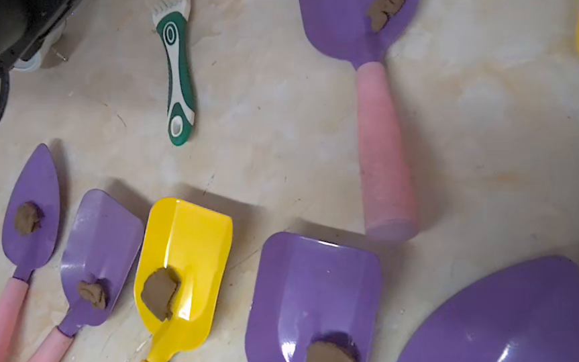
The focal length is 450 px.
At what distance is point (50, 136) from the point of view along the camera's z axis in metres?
0.394

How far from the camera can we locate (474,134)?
0.272m

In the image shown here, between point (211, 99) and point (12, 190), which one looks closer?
point (211, 99)

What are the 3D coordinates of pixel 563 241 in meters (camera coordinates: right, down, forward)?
(0.123, 0.028, 0.242)

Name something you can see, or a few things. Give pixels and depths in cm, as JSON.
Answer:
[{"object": "purple hand trowel", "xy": [311, 319], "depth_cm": 25.8}]

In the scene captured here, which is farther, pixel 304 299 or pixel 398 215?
pixel 304 299

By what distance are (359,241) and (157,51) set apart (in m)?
0.229

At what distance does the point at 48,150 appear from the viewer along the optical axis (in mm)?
368

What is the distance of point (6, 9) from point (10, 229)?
24.7 centimetres

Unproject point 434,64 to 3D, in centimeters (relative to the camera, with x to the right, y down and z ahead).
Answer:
(8.0, -6.2, 29.4)

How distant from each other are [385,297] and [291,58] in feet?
0.538

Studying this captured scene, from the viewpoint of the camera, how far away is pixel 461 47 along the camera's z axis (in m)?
0.292

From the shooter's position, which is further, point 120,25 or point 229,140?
point 120,25

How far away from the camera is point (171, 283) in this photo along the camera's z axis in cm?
28.8

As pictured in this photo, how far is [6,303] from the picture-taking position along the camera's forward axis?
0.326m

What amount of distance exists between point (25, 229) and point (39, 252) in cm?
2.6

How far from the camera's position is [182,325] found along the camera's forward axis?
0.930 ft

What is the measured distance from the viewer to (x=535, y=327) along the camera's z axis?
0.223m
